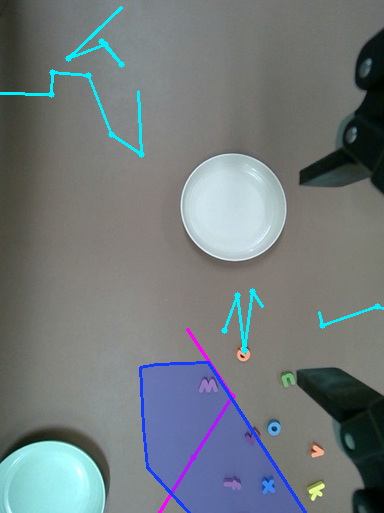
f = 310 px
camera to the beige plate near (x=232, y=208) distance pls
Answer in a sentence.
Seen from the camera, the beige plate near (x=232, y=208) lies at a depth of 58.9 cm.
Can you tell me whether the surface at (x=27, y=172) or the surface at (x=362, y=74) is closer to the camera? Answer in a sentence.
Comparing how far the surface at (x=27, y=172) and the surface at (x=362, y=74) are from the camera, the nearer is the surface at (x=362, y=74).
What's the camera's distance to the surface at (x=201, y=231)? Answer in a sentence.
The camera sees the surface at (x=201, y=231) at a depth of 57.8 cm.
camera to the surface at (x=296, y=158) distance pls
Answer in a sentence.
The range from the camera to the surface at (x=296, y=158) is 60.7 cm.
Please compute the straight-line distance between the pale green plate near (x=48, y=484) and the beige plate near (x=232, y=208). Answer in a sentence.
Between the pale green plate near (x=48, y=484) and the beige plate near (x=232, y=208), the distance is 59.8 cm.
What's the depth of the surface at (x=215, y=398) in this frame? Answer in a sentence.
Judging by eye, the surface at (x=215, y=398) is 58.2 cm from the camera.
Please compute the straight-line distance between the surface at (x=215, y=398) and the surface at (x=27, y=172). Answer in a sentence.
The surface at (x=27, y=172) lies at a distance from the surface at (x=215, y=398) of about 54.2 cm.
